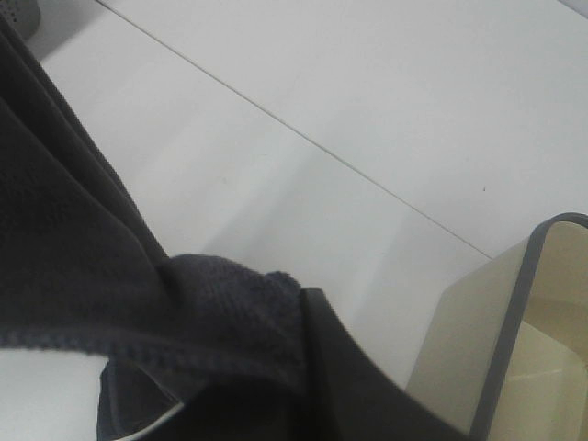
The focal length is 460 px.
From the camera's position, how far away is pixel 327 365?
0.267 ft

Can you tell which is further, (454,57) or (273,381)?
(454,57)

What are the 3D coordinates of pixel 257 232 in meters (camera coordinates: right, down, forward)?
(-0.046, 0.036, 0.578)

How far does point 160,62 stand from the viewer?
25.34 inches

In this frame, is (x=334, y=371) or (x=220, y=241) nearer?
(x=334, y=371)

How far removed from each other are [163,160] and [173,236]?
0.103 m

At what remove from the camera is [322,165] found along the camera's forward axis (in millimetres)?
636

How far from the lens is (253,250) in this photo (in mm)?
568

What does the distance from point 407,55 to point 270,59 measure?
0.722 feet

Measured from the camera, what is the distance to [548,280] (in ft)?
1.439

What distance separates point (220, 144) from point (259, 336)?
541mm

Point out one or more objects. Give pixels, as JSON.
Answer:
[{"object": "towel", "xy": [83, 276]}, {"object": "beige bin", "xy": [514, 340]}]

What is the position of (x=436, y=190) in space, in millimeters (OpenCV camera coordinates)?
(198, -20, 640)

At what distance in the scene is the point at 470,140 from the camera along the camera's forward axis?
684 millimetres

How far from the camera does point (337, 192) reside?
2.051ft

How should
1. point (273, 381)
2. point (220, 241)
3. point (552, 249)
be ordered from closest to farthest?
point (273, 381), point (552, 249), point (220, 241)

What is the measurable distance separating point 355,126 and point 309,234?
0.180 meters

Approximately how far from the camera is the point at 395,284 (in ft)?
1.934
